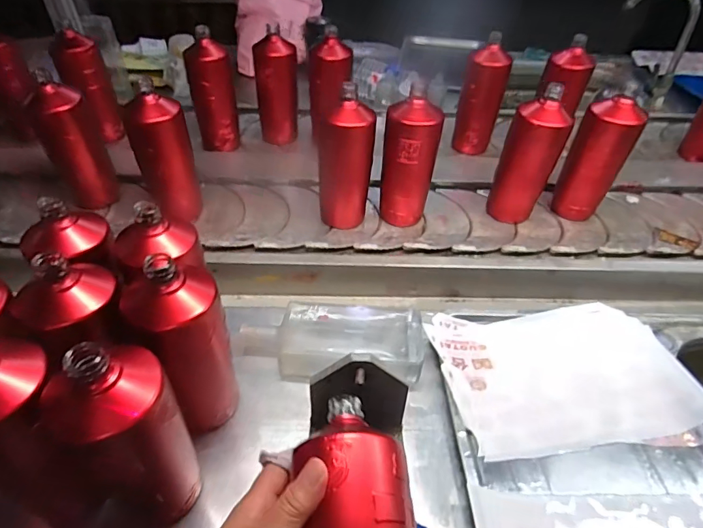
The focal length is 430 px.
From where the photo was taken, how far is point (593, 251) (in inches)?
27.45

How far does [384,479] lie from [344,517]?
1.46 inches

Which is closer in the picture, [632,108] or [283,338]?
[283,338]

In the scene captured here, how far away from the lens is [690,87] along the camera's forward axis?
1354 mm

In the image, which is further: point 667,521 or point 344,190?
point 344,190

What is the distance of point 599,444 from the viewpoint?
1.585 feet

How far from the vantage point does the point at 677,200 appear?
804 mm

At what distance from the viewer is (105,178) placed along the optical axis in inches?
30.44

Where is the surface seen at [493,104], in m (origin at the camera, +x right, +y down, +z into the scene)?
(0.274, -0.308, 0.863)

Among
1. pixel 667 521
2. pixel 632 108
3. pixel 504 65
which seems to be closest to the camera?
pixel 667 521

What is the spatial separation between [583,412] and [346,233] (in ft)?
1.36

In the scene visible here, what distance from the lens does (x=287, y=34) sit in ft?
3.89

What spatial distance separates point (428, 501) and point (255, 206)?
1.764 ft

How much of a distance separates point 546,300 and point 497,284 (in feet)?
0.31

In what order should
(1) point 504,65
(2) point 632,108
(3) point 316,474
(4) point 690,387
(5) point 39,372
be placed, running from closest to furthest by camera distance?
1. (3) point 316,474
2. (5) point 39,372
3. (4) point 690,387
4. (2) point 632,108
5. (1) point 504,65

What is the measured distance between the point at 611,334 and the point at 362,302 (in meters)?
0.35

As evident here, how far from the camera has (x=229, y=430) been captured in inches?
19.05

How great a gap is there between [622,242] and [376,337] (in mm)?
463

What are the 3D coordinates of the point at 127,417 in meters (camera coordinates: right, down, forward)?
(-0.155, 0.106, 0.292)

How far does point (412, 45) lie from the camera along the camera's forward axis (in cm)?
145.1

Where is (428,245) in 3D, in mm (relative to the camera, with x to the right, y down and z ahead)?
(120, -29, 686)

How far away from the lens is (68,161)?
0.69 metres

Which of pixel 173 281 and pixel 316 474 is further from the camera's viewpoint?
pixel 173 281
